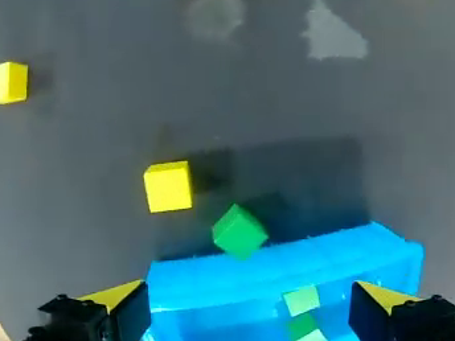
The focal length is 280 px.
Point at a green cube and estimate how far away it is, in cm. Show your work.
Position in the image: (238, 233)
Endpoints: (223, 248), (254, 218)
Size in the image = √((254 − 223)² + (248 − 218)²) = 43 px
True size ≈ 3.3 cm
Depth = focal length × true size / size in the image = 280 × 3.3 / 43 = 21.5 cm
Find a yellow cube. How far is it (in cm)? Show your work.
Position in the image: (167, 180)
Endpoints: (165, 164), (171, 210)
Size in the image = √((171 − 165)² + (210 − 164)²) = 46 px
True size ≈ 3.2 cm
Depth = focal length × true size / size in the image = 280 × 3.2 / 46 = 19.5 cm
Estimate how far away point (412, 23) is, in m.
0.21
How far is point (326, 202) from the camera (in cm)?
24.0
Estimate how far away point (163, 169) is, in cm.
18.5
